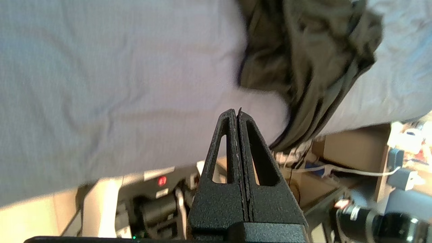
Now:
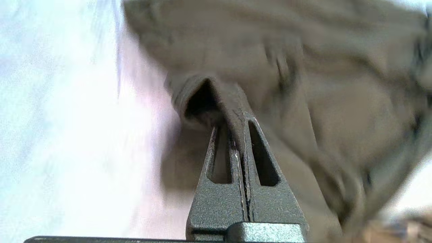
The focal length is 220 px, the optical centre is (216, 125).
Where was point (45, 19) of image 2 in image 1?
out of view
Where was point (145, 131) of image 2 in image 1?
[233, 44]
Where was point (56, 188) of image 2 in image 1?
[193, 69]
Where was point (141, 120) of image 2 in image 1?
[232, 38]
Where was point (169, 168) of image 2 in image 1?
[241, 70]
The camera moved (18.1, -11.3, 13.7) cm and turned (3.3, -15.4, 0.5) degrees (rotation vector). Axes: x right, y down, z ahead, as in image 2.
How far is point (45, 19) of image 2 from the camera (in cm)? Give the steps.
Same point in image 1: out of view, so can't triangulate
Estimated depth ≈ 17.5 cm
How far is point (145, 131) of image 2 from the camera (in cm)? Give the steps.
Same point in image 1: (233, 44)
Lens distortion: small
Without the rotation = (233, 44) rotated by (-3.3, 15.4, -0.5) degrees = (294, 53)
Shift in x = 294 − 145 = 149 px
Pixels from centre = 294 − 216 = 78 px
Depth = (focal length × move right − pixels from centre × move ahead) ÷ shift = (220 × 18.1 − 78 × 13.7) ÷ 149 = (3982 − 1068.6) ÷ 149 = 2913.4 ÷ 149 = 19.6 cm
